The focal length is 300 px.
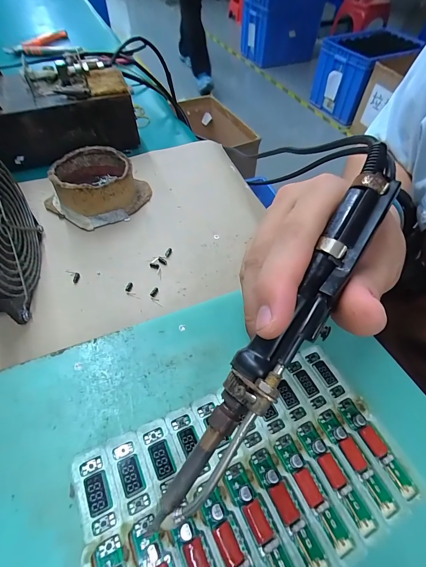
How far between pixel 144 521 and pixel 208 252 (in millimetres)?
217

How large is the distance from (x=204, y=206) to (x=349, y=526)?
0.297 metres

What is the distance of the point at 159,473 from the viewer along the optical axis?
15.4 centimetres

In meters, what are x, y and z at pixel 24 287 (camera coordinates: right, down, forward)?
(-0.156, 0.003, 0.247)

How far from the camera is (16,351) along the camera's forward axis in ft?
0.782

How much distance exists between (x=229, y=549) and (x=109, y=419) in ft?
0.283

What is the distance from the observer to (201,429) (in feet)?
0.559

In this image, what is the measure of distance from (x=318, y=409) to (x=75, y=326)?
19.7cm

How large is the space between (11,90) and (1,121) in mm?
55

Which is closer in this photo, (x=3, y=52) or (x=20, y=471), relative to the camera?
(x=20, y=471)

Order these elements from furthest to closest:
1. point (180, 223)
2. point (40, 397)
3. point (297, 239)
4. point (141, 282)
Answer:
point (180, 223) > point (141, 282) > point (40, 397) > point (297, 239)

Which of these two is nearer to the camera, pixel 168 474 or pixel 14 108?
pixel 168 474

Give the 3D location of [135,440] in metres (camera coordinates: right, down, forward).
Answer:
(-0.043, 0.086, 0.163)

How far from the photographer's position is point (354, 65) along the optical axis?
1761mm

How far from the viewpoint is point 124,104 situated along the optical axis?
1.203 ft

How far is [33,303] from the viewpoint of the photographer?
26.6 centimetres

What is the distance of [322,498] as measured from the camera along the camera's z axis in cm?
15.8

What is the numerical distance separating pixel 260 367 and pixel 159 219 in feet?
0.766

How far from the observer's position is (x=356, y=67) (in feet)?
5.741

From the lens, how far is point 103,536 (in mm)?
137

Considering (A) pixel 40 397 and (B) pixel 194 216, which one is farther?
(B) pixel 194 216

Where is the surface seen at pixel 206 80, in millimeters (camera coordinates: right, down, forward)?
(-49, -1536, 2247)

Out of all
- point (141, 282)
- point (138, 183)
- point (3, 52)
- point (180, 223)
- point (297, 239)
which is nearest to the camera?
point (297, 239)
